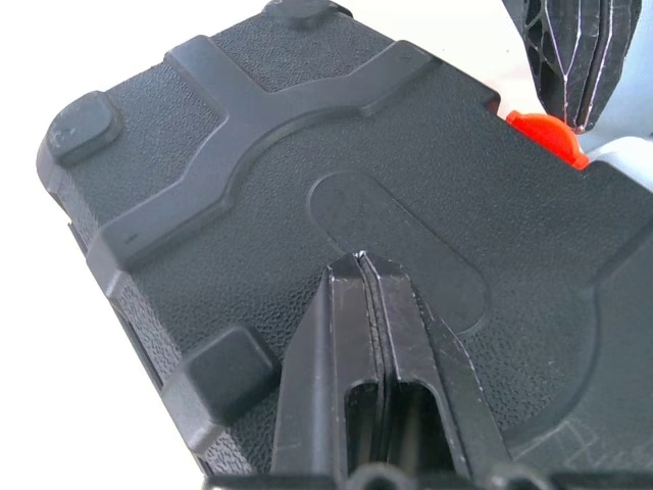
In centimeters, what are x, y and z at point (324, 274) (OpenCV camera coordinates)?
(0.0, 0.6, 8.9)

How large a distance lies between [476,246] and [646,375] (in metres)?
0.049

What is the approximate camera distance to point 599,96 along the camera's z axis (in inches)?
4.58

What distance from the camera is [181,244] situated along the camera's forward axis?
11.4cm

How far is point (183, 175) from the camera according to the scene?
12.7cm

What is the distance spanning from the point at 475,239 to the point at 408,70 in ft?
0.238

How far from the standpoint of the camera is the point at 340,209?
0.119 metres

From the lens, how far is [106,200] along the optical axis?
0.415ft

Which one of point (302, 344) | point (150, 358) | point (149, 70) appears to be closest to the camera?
point (302, 344)

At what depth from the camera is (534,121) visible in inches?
5.20

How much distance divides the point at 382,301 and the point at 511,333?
46mm

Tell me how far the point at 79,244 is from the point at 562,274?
0.501 ft

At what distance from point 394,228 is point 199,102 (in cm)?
8.6

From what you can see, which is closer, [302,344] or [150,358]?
[302,344]

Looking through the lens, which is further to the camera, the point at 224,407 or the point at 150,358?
the point at 150,358

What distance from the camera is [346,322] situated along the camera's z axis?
6.7 cm

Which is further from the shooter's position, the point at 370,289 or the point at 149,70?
the point at 149,70

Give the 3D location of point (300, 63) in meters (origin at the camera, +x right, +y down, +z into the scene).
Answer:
(-0.010, -0.071, 0.154)

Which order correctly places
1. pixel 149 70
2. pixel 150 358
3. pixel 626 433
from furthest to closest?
pixel 149 70 → pixel 150 358 → pixel 626 433

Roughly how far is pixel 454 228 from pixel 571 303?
36 mm

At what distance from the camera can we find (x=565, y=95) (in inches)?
4.65

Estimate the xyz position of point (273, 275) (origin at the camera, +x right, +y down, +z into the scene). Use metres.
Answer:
(-0.014, 0.008, 0.109)

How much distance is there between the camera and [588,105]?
118 millimetres
